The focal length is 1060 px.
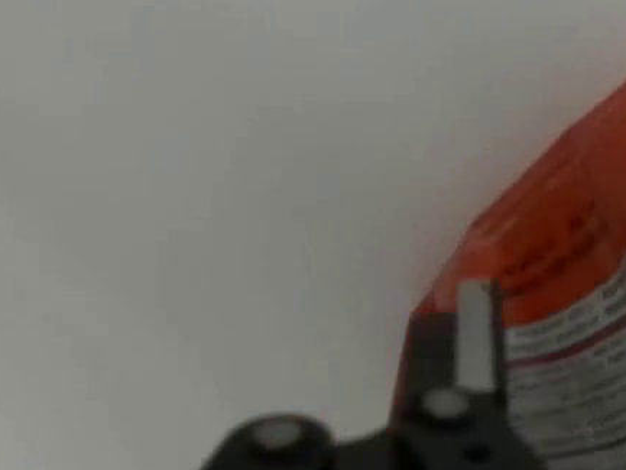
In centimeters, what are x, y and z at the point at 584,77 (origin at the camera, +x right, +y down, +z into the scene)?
(5.3, -3.1, 20.0)

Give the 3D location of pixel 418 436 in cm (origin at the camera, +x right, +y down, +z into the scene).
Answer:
(1.2, 2.3, 11.9)

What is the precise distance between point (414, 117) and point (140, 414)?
0.110 m

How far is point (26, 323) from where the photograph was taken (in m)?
0.270

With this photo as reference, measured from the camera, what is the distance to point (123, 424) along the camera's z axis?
27.8 cm

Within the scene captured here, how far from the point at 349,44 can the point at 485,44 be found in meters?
0.027

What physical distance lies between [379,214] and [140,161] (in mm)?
53

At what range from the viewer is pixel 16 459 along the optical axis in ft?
0.966

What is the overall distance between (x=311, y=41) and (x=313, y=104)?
13mm

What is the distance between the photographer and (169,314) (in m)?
0.256

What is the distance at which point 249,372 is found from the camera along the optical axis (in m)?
0.259

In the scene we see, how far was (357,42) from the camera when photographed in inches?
8.29

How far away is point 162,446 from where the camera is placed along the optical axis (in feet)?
0.913

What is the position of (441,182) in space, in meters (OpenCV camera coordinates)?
(0.027, -0.011, 0.219)

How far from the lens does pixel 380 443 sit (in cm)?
12.6

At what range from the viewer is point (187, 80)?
225 millimetres

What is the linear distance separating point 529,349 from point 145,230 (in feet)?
0.346
